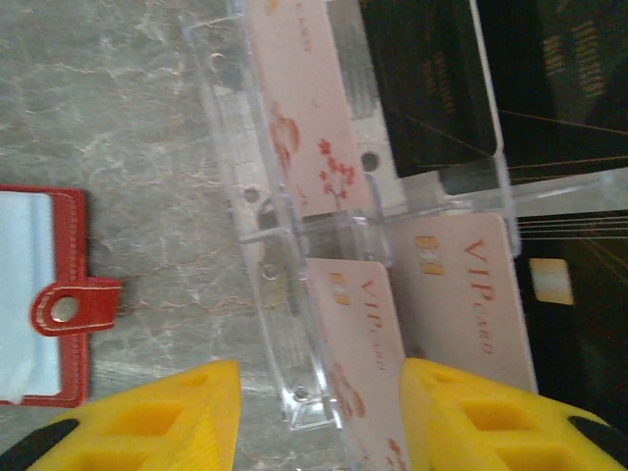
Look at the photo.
Please tell me the depth of point x=288, y=276 as seen from the camera.
A. 18.2 centimeters
B. 32.1 centimeters
A
Would point x=220, y=162 be farther from the viewpoint than point x=203, y=404?
A. Yes
B. No
A
What's the z-distance of point x=261, y=272 from the camera?
A. 18.1 centimeters
B. 4.1 centimeters
C. 8.6 centimeters
A
Is point x=75, y=117 farther from the camera than point x=565, y=302, or is it the other way around?
A. point x=75, y=117
B. point x=565, y=302
A
Report the depth value at point x=254, y=123.
A. 26.2 centimeters
B. 39.1 centimeters
C. 17.5 centimeters
C
How far do you reckon point x=254, y=123 is from point x=75, y=117?
A. 8.3 centimeters
B. 13.9 centimeters
A
